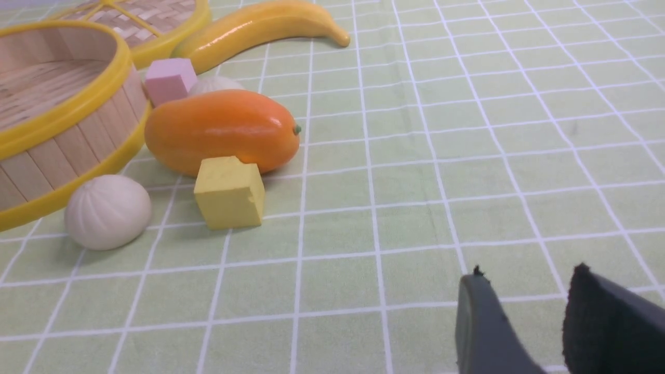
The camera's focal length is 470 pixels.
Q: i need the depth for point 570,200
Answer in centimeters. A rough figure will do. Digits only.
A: 30
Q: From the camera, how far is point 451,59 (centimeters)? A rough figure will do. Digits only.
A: 44
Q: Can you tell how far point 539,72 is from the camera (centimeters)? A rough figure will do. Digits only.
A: 41
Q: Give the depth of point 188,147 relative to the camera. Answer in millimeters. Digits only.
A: 321
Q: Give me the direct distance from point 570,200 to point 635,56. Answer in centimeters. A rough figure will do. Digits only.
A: 20
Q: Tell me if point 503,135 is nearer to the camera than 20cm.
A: no
